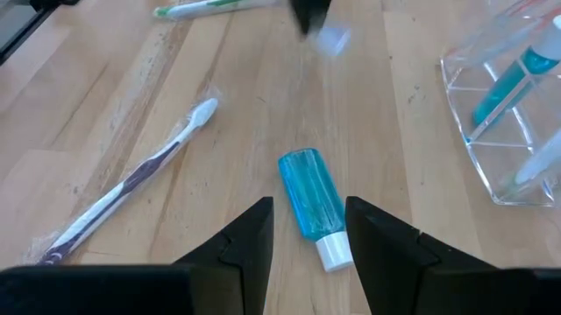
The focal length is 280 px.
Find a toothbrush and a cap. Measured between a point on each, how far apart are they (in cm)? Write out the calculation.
Toothbrush: pixel (100, 211), depth ≈ 20.6 cm
Cap: pixel (331, 245), depth ≈ 18.3 cm
Offset across the image ≈ 16.6 cm
Depth offset = 20.6 - 18.3 = 2.3 cm
Distance = √(offset across the image² + depth offset²) = √(16.6² + 2.3²) = 16.8 cm
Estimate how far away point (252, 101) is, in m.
0.272
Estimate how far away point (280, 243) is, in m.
0.201
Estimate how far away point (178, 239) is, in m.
0.202
